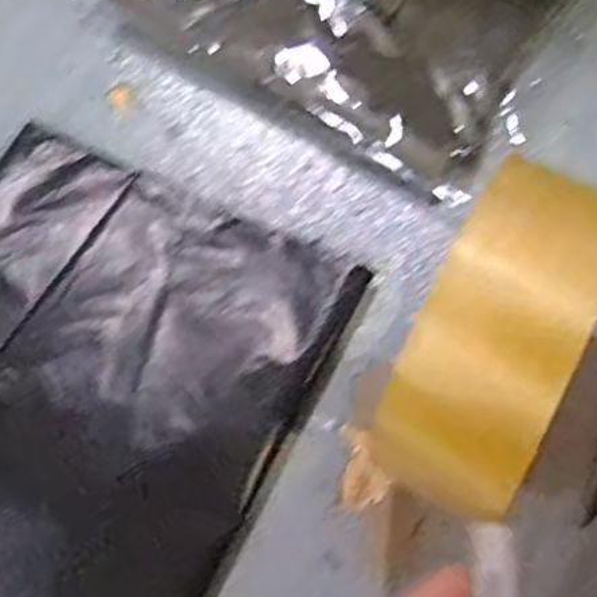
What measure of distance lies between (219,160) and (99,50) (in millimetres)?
103

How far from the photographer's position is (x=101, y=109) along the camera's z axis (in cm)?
44.6

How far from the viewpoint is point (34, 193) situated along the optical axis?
41.6 cm

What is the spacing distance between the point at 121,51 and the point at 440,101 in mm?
176

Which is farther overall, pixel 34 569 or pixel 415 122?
pixel 415 122

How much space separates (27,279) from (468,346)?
0.722 ft

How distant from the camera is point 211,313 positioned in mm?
388

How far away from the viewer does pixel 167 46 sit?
0.451 metres

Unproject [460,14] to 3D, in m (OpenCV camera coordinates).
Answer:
(0.085, -0.150, 0.433)

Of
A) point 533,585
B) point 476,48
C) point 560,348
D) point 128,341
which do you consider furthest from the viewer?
point 476,48

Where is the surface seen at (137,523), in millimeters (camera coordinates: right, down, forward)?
(-64, 90, 359)

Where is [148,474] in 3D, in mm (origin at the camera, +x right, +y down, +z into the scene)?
(-61, 71, 363)

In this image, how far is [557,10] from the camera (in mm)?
433

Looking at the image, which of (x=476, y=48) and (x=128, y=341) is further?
(x=476, y=48)

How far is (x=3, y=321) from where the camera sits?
38.3 centimetres

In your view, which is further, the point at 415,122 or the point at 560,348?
the point at 415,122

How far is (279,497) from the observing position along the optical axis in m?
0.368

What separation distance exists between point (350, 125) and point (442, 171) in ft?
0.166

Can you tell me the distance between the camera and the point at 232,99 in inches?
16.95

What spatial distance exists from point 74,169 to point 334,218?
0.432ft

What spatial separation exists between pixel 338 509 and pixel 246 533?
0.039 meters

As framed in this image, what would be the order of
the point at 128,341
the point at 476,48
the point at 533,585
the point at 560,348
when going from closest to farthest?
the point at 560,348 → the point at 533,585 → the point at 128,341 → the point at 476,48

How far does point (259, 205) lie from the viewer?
409 millimetres
